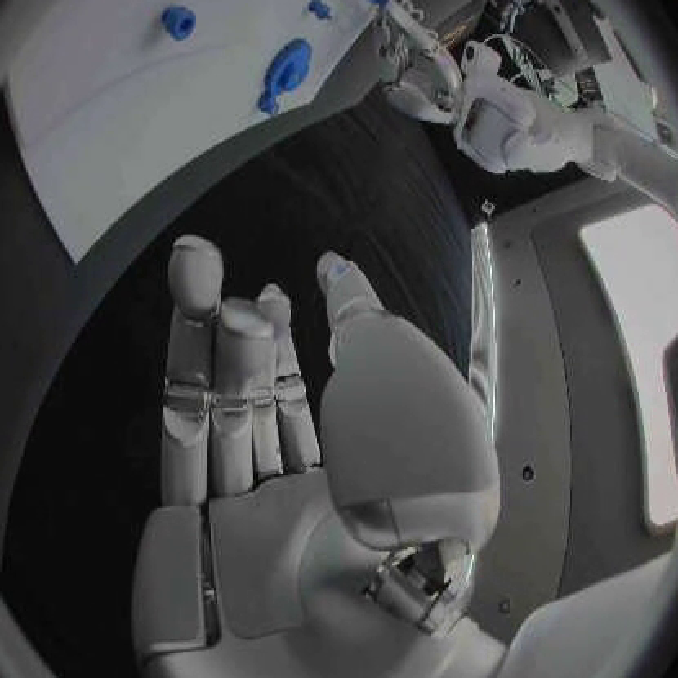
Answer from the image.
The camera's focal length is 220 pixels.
Let me know the depth of the spot at pixel x=446, y=258. Measure in metres.
Answer: around 1.75 m
I'd like to know the distance between the spot at pixel x=500, y=376 and the spot at pixel x=446, y=258. Measure in metres.
Answer: around 0.91 m
what is distance of the spot at pixel x=437, y=152 to the camera
Measure in metres.
Answer: around 2.24 m
What depth does the camera see the spot at pixel x=405, y=216 at, in metres?
Answer: around 1.34 m
